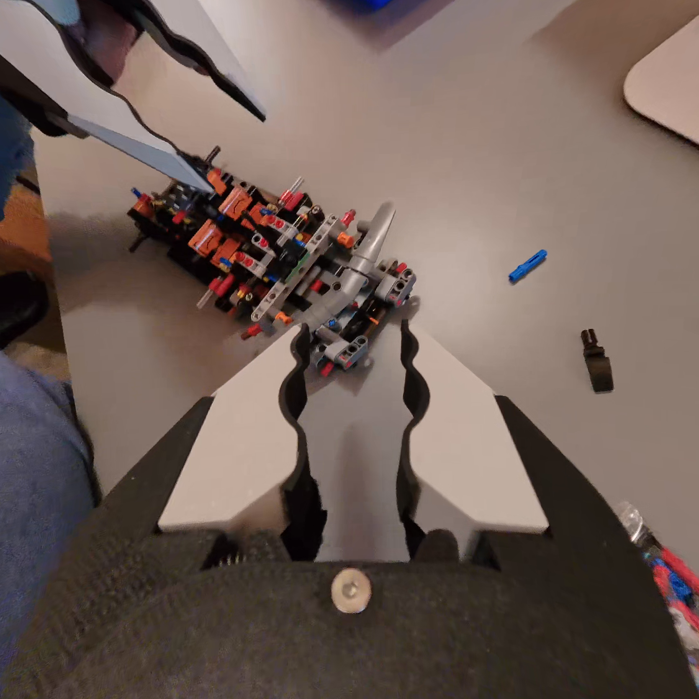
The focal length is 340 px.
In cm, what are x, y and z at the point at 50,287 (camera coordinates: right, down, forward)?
(-47.3, -9.6, 54.7)

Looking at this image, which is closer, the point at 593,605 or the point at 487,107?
the point at 593,605

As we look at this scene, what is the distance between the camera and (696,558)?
13.6 cm

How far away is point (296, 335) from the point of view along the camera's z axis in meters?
0.120

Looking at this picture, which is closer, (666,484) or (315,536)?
(666,484)

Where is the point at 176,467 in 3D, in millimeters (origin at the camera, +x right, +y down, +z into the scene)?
(-37, 26, 72)

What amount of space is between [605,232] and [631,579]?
0.654 feet

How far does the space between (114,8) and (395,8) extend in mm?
243

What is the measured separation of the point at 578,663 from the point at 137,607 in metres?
0.062

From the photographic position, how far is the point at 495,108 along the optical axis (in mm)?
241

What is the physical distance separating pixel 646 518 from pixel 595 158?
0.202 m

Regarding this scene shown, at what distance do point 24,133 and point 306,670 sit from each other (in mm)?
389

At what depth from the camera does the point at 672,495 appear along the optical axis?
145 mm

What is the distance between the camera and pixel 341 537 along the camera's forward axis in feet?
0.598

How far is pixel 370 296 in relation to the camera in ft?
0.660

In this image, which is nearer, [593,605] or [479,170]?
[593,605]

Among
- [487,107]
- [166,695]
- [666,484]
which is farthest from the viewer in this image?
[487,107]

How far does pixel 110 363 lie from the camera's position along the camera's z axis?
27.8cm

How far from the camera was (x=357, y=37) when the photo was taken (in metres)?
0.311

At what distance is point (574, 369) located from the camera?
0.174 m

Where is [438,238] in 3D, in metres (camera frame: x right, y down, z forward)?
(0.058, -0.072, 0.223)

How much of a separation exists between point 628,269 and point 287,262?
19.2 centimetres

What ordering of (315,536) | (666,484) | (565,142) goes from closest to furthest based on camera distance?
(666,484) → (315,536) → (565,142)
